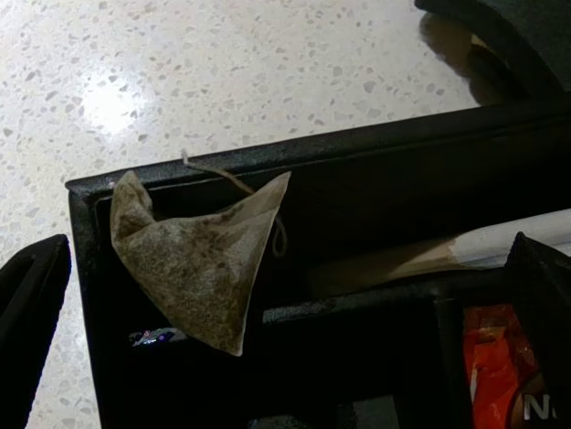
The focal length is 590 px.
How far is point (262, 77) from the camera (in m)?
0.241
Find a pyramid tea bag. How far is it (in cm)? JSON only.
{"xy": [195, 262], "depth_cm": 12.2}
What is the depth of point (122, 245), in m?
0.125
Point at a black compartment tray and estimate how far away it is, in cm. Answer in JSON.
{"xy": [387, 153], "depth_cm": 13.4}
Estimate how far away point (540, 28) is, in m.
0.200
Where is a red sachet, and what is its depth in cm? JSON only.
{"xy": [497, 377], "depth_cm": 15.3}
